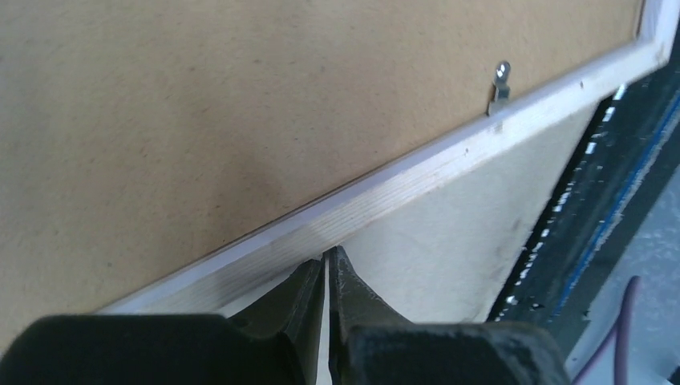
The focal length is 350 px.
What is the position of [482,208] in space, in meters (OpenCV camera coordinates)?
(0.074, 0.007, 0.186)

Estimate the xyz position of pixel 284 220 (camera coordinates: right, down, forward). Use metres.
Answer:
(-0.023, 0.009, 0.131)

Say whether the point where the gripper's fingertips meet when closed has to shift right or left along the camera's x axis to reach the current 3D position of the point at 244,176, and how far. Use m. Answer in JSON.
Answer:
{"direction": "left", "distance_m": 0.027}

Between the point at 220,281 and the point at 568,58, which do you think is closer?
the point at 220,281

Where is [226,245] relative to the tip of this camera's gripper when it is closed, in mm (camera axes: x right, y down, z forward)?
(-35, -7, -23)

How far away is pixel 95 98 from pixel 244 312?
0.070m

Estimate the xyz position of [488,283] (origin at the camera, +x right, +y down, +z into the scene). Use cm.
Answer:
(9.2, 5.6, 22.0)

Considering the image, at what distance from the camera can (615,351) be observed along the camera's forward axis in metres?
0.338

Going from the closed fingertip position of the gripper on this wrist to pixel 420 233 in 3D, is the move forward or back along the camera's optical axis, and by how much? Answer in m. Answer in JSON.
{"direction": "forward", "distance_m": 0.025}

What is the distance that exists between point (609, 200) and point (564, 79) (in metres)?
0.114

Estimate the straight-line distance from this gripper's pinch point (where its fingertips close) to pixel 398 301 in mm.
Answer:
63

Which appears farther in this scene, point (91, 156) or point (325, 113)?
point (325, 113)

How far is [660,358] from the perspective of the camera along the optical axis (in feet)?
1.434

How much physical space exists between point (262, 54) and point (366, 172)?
60 millimetres

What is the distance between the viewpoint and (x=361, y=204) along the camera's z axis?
0.139 m

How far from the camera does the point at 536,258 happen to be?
0.746 feet

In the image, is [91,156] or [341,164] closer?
[91,156]

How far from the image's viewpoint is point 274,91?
0.368 ft

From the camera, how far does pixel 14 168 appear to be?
0.089 metres

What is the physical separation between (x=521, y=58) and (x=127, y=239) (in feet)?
0.567

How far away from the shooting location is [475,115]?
153 millimetres

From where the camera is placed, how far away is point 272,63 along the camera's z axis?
0.109 m

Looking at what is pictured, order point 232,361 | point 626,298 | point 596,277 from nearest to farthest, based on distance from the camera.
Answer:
point 232,361 < point 596,277 < point 626,298

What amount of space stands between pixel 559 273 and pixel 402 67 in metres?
0.203

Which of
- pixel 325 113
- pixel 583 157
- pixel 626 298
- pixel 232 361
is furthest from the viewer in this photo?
pixel 626 298

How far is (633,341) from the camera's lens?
37.1 centimetres

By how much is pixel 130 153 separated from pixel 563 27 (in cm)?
18.8
